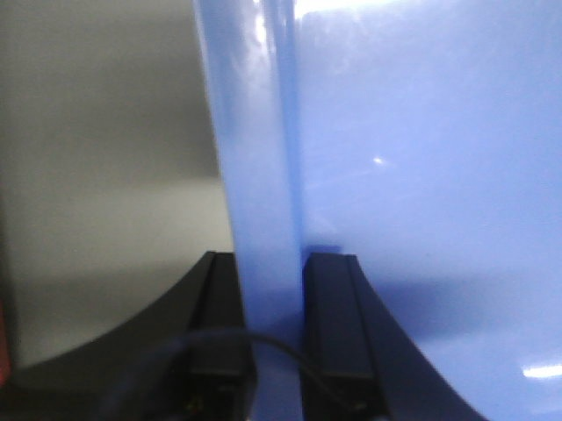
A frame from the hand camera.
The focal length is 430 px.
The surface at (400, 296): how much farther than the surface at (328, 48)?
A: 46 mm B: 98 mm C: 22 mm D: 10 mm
C
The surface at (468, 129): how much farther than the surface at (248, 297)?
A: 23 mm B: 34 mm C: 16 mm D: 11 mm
B
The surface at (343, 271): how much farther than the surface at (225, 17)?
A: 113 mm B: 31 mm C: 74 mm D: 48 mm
B
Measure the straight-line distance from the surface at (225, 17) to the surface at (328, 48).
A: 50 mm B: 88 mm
A
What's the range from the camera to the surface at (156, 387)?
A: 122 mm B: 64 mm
B
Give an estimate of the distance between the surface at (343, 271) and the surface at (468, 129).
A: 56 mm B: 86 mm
A
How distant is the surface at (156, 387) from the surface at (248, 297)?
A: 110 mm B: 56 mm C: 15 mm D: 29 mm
D
